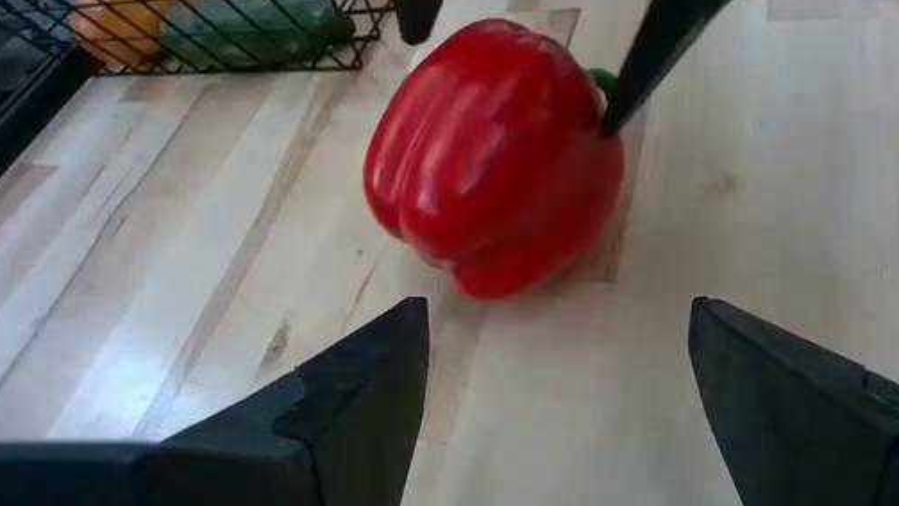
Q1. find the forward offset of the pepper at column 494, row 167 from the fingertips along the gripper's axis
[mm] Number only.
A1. 57

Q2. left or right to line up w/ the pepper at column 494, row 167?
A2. left

